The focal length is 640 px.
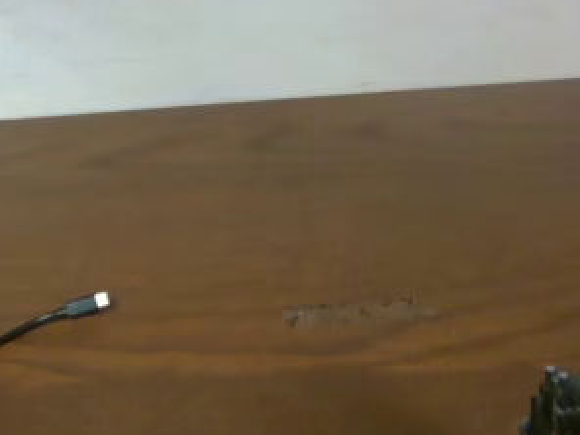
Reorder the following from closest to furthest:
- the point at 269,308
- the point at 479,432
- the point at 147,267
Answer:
the point at 479,432 < the point at 269,308 < the point at 147,267

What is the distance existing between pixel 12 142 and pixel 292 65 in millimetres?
270

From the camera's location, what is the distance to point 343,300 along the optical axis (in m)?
0.369

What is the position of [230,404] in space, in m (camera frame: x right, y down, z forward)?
(-0.030, 0.090, 0.307)

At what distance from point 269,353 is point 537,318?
0.142 metres

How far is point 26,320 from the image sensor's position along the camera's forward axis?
1.177ft

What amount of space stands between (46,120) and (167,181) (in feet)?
0.632

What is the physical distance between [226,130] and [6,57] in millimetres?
224

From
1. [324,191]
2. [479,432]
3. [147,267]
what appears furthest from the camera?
[324,191]

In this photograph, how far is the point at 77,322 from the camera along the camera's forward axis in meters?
0.356

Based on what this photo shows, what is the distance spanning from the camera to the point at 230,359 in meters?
0.332

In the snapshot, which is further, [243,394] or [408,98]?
[408,98]

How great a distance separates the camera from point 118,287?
0.384 metres

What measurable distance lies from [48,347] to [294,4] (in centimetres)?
37.2

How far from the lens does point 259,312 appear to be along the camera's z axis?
0.361m

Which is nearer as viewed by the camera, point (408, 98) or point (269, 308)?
point (269, 308)

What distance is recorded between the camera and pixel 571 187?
464 mm

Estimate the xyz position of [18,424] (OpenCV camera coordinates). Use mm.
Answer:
(-133, 102, 296)

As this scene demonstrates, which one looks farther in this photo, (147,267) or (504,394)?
(147,267)

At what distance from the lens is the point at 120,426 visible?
11.64 inches

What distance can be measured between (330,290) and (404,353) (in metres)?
0.061

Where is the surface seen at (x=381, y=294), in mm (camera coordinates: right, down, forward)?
(50, 44, 372)

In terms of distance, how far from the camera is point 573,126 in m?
0.538
